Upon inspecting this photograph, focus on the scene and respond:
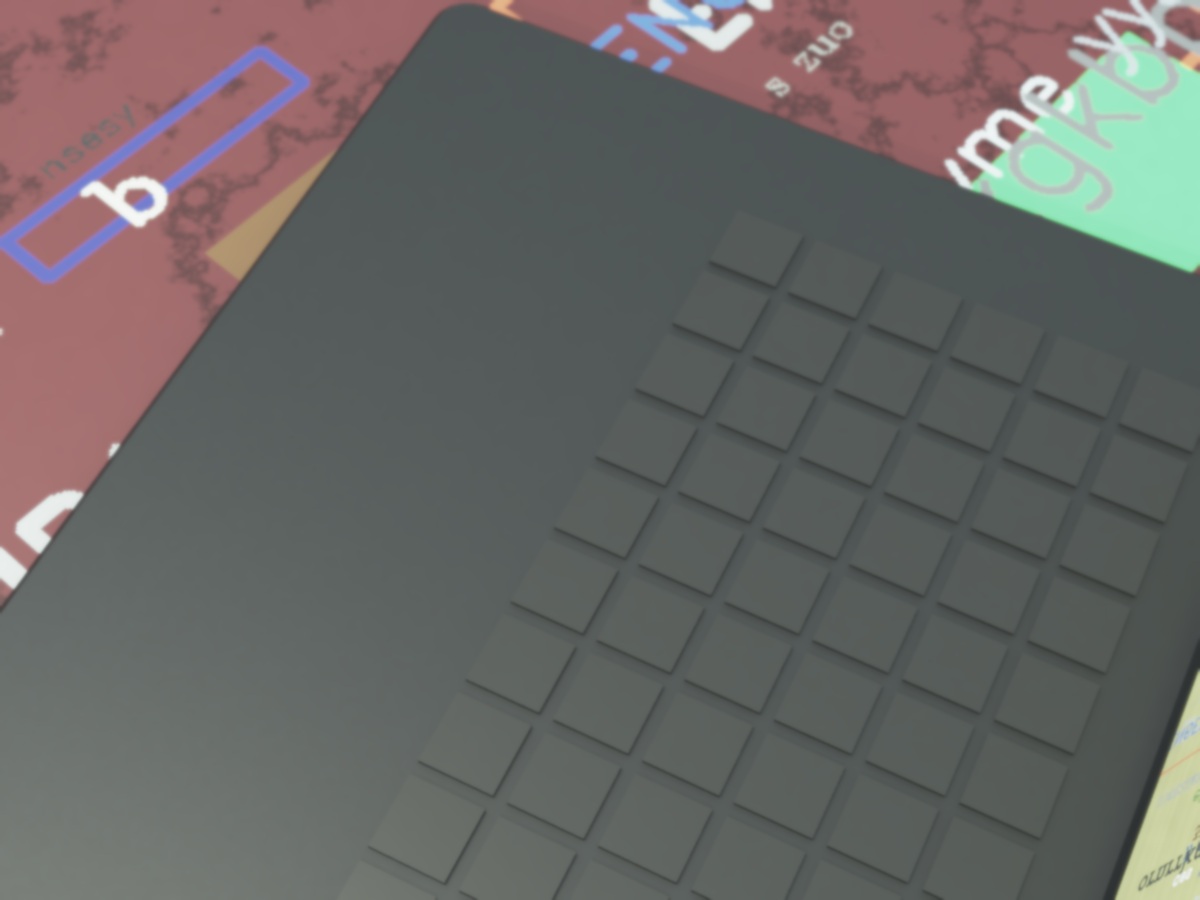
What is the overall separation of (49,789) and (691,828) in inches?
4.74

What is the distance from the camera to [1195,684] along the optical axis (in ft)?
1.25

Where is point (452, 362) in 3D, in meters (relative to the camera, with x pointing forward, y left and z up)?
(0.430, 0.032, 0.019)

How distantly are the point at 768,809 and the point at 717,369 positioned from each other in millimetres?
100

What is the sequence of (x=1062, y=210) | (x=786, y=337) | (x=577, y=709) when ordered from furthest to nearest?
1. (x=1062, y=210)
2. (x=786, y=337)
3. (x=577, y=709)

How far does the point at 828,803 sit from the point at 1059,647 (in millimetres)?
58

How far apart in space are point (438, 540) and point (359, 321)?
0.06 meters

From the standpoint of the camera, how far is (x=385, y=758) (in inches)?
15.00

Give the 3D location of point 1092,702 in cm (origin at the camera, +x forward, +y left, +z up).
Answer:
(38.9, -9.5, -4.9)

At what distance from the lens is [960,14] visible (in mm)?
503

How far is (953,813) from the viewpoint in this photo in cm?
37.7

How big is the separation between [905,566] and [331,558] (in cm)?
11.5

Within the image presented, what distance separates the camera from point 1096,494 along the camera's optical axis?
1.357 feet

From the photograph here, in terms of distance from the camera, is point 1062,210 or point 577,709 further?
point 1062,210

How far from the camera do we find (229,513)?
40.9cm

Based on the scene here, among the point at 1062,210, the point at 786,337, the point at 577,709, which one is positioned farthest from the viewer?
the point at 1062,210

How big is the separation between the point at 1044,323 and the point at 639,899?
0.521ft

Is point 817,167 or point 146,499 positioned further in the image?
point 817,167

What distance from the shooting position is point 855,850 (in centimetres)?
37.2

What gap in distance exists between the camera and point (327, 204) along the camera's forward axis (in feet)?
1.48

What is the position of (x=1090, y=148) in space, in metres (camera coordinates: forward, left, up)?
(0.480, -0.117, 0.072)

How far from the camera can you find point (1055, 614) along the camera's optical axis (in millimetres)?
399
